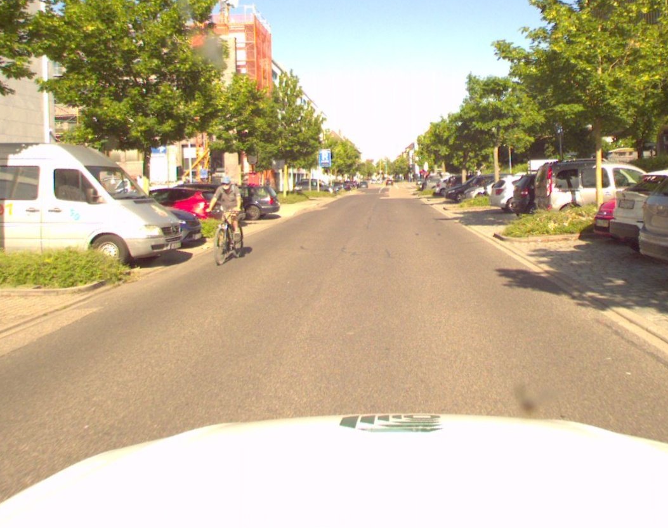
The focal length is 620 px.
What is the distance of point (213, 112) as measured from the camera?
61.0ft

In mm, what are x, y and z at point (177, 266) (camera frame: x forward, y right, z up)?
(12178, -2938, 4)

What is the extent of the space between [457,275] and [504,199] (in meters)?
15.2

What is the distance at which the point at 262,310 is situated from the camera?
7.37m

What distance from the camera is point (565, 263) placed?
983 centimetres

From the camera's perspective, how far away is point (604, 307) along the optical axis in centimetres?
686

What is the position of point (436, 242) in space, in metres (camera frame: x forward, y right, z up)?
(14.08, 2.40, 0.53)

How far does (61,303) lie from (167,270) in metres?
2.88

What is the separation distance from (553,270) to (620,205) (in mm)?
1946

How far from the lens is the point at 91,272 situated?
10.3 metres

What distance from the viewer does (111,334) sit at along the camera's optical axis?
6.75 meters

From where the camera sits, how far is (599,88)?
12.7m

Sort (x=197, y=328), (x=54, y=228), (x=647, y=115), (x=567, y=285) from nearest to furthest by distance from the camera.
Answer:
(x=197, y=328) → (x=567, y=285) → (x=54, y=228) → (x=647, y=115)

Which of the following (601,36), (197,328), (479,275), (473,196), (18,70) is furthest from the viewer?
(473,196)

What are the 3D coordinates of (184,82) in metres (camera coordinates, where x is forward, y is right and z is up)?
(17.57, -4.27, 5.17)

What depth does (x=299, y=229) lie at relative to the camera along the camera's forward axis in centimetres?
1924

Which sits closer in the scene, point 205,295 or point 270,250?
point 205,295

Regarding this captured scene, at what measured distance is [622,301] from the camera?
23.0ft

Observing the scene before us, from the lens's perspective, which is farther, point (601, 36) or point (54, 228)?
point (601, 36)

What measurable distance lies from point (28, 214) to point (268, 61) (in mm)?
66551

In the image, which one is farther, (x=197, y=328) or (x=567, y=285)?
(x=567, y=285)

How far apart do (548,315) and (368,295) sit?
7.69 ft

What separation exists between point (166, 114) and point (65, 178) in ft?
17.1
